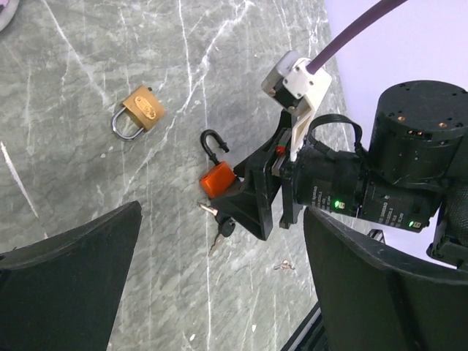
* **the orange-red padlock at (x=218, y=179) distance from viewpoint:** 34.5 centimeters
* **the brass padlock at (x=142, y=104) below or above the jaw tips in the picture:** above
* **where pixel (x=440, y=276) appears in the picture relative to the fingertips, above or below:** below
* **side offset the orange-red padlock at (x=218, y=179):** 1.4 centimeters to the left
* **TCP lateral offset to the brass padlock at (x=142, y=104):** 8.7 centimeters to the left
